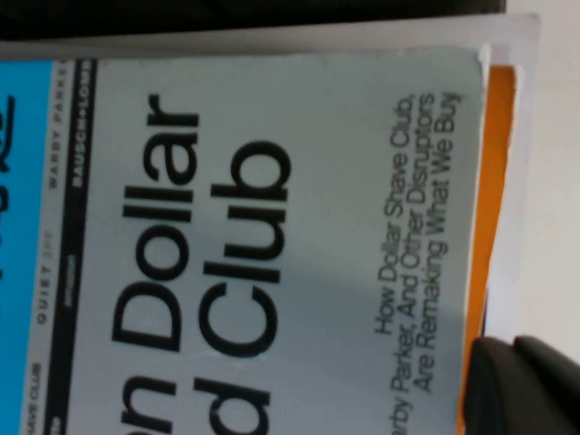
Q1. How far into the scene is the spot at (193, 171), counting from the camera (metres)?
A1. Estimated at 0.142 m.

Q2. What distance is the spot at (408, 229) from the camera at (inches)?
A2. 4.9 in.

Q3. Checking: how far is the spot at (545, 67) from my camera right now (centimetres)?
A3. It's 20.3 cm away.

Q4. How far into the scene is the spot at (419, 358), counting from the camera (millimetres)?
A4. The camera is 122 mm from the spot at (419, 358).

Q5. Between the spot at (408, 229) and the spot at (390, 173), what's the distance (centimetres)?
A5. 1.4 cm

